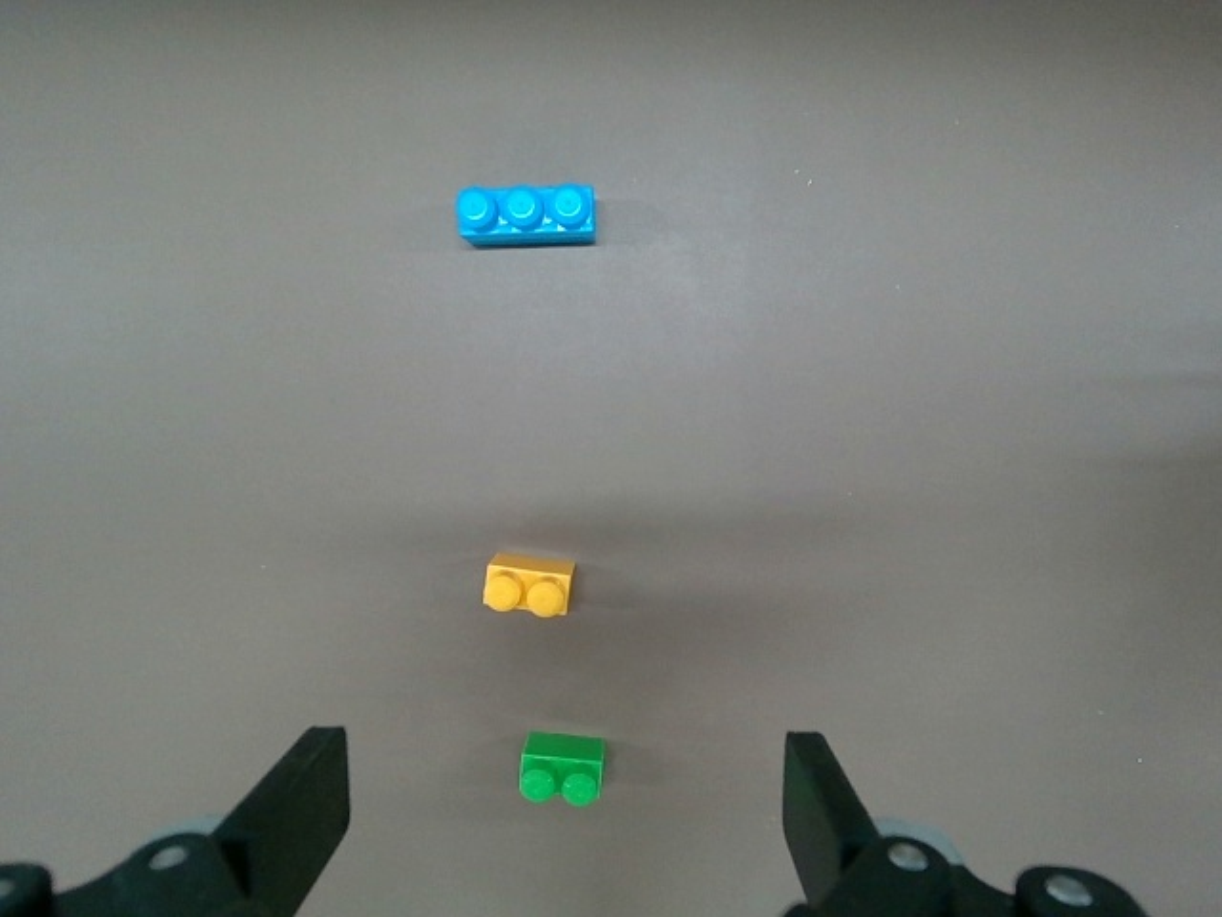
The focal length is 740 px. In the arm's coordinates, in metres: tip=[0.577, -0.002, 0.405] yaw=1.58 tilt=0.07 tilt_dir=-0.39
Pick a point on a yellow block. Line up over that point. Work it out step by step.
Yellow block: at (520, 583)
Going straight down, the gripper lands at: (618, 465)
Error right in the image ≈ -0.073 m
Error up in the image ≈ -0.079 m
Image right, in the arm's axes = (cos(yaw), sin(yaw)) = (cos(1.58), sin(1.58)) = (-0.009, 1.000)
Image up, in the arm's axes = (-sin(yaw), cos(yaw)) = (-1.000, -0.009)
Move = error right × image right + error up × image up = -0.073 × (-0.009, 1.000) + (-0.079) × (-1.000, -0.009) = (0.080, -0.072) m
New position = tip + move = (0.577, -0.002) + (0.080, -0.072) = (0.657, -0.074) m
Distance to move = √(0.080² + (-0.072)²) = 0.108 m
Lined up already (within 0.02 m)? 0.108 ≥ 0.02, so no
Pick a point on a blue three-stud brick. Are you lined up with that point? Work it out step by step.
Blue three-stud brick: at (527, 214)
Going straight down, the gripper lands at: (618, 465)
Error right in the image ≈ -0.057 m
Error up in the image ≈ 0.182 m
Image right, in the arm's axes = (cos(yaw), sin(yaw)) = (cos(1.58), sin(1.58)) = (-0.009, 1.000)
Image up, in the arm's axes = (-sin(yaw), cos(yaw)) = (-1.000, -0.009)
Move = error right × image right + error up × image up = -0.057 × (-0.009, 1.000) + 0.182 × (-1.000, -0.009) = (-0.181, -0.059) m
New position = tip + move = (0.577, -0.002) + (-0.181, -0.059) = (0.396, -0.061) m
Distance to move = √((-0.181)² + (-0.059)²) = 0.190 m
Lined up (within 0.02 m)? 0.190 ≥ 0.02, so no
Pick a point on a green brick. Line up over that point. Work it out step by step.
Green brick: at (562, 765)
Going straight down, the gripper lands at: (618, 465)
Error right in the image ≈ -0.047 m
Error up in the image ≈ -0.225 m
Image right, in the arm's axes = (cos(yaw), sin(yaw)) = (cos(1.58), sin(1.58)) = (-0.009, 1.000)
Image up, in the arm's axes = (-sin(yaw), cos(yaw)) = (-1.000, -0.009)
Move = error right × image right + error up × image up = -0.047 × (-0.009, 1.000) + (-0.225) × (-1.000, -0.009) = (0.225, -0.045) m
New position = tip + move = (0.577, -0.002) + (0.225, -0.045) = (0.802, -0.047) m
Distance to move = √(0.225² + (-0.045)²) = 0.229 m
Lined up already (within 0.02 m)? 0.229 ≥ 0.02, so no
